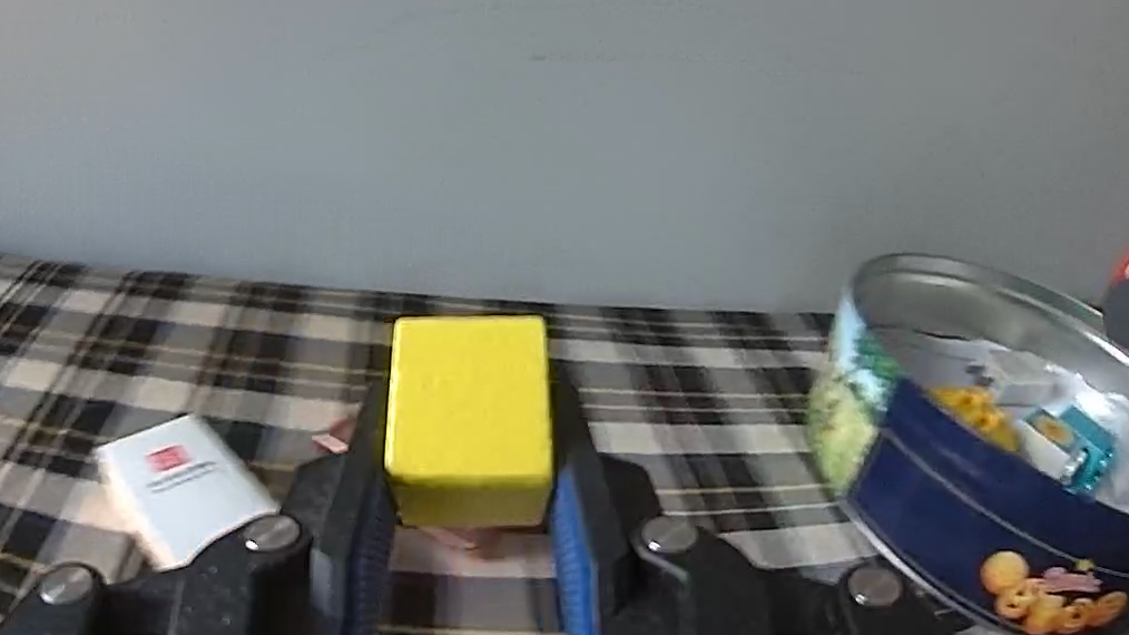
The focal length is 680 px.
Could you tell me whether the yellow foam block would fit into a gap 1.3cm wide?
No.

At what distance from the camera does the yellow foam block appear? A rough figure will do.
10cm.

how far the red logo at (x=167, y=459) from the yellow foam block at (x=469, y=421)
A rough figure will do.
15cm.

